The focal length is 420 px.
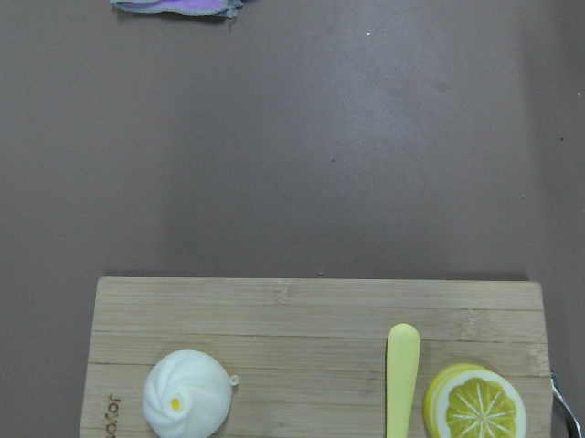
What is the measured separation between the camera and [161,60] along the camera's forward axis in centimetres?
38.5

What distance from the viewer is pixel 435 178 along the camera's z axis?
34.3 cm

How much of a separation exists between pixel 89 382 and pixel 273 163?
219mm

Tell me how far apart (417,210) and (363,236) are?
0.048 m

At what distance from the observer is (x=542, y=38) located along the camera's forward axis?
36.3 cm

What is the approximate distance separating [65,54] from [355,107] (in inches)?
10.81

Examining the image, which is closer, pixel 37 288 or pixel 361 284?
pixel 361 284

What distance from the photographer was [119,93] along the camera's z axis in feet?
1.250

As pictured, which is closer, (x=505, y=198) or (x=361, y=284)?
(x=361, y=284)

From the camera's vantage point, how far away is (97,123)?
0.376 metres

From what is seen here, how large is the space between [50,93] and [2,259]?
0.506ft

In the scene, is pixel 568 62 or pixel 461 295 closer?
pixel 461 295

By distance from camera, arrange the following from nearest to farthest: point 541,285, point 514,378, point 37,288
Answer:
point 514,378 → point 541,285 → point 37,288

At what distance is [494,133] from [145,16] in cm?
33.1

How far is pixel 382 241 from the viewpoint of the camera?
0.334m

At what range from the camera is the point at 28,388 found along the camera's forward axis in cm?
32.8

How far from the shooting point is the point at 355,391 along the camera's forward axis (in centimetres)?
29.5

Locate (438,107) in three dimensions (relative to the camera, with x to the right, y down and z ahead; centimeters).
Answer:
(12.2, -9.3, 35.6)

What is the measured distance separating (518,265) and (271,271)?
19.0 centimetres

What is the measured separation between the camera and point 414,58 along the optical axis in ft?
1.207

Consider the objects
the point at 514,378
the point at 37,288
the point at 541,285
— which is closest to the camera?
the point at 514,378

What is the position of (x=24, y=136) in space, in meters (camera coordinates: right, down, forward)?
(-0.242, -0.073, 0.378)

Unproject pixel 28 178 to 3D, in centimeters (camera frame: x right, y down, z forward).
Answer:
(-23.2, -3.4, 36.9)
